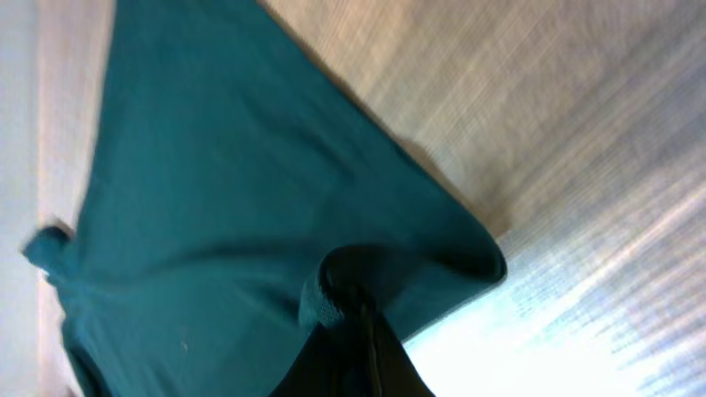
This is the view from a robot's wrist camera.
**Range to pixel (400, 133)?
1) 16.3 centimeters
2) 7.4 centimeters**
1) 16.3 centimeters

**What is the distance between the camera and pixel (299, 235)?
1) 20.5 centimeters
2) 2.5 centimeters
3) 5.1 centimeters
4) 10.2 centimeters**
1) 20.5 centimeters

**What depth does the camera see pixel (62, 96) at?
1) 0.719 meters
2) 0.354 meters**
2) 0.354 meters

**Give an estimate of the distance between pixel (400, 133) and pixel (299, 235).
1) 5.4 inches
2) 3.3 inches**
2) 3.3 inches

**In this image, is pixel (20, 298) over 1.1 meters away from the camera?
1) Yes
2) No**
2) No

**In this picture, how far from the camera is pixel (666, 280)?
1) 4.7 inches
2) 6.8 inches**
1) 4.7 inches

